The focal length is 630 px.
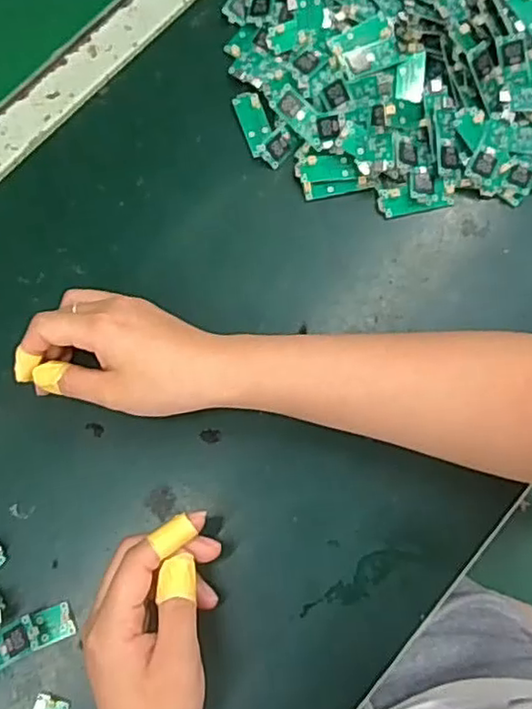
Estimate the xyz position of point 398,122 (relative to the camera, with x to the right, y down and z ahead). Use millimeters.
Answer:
(88, -155, 429)

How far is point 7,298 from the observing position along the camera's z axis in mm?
411

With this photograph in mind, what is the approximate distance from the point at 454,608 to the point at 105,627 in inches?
13.03

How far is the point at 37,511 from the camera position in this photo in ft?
1.247

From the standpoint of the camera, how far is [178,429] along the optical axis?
15.58 inches

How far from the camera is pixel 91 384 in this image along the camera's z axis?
35.6cm

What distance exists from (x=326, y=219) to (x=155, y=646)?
28.5 cm

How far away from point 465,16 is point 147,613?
434 millimetres

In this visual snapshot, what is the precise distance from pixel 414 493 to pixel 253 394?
0.118m

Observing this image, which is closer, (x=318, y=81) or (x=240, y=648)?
(x=240, y=648)

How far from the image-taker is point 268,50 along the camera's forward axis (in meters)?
0.464

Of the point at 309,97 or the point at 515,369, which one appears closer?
the point at 515,369

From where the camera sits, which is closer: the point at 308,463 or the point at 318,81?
the point at 308,463

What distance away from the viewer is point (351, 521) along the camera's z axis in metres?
0.381

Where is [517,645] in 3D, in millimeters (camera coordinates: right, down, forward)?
(195, 226, 496)

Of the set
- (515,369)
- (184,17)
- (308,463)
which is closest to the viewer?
(515,369)

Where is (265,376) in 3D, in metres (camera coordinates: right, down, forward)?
(-0.001, 0.012, 0.353)

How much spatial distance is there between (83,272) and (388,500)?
0.248 metres

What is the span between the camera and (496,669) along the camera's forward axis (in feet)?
1.529

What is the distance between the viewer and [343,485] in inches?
15.19

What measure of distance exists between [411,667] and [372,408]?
0.250m

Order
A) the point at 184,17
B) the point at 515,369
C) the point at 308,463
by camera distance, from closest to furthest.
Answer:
1. the point at 515,369
2. the point at 308,463
3. the point at 184,17

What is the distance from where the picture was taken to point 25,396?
0.393 meters
